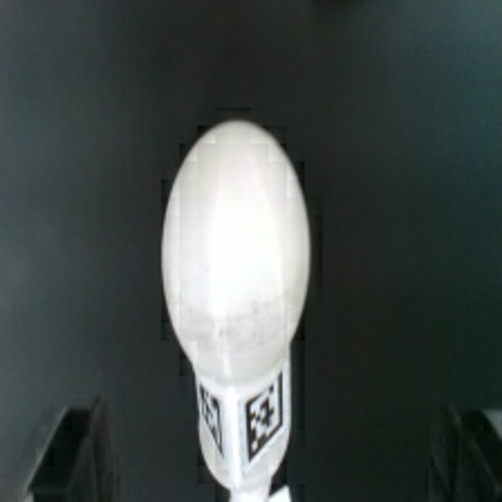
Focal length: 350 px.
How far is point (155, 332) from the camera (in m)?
0.180
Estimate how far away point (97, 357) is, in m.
0.174
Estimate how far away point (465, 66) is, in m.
0.197
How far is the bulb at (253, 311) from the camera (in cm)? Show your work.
Real span ≈ 5.1 cm
Opposite edges: (169, 311), (301, 311)
Span in pixels = 301 - 169 = 132 px
Distance = focal length · real span / span in pixels = 350 · 5.1 / 132 = 13.5 cm
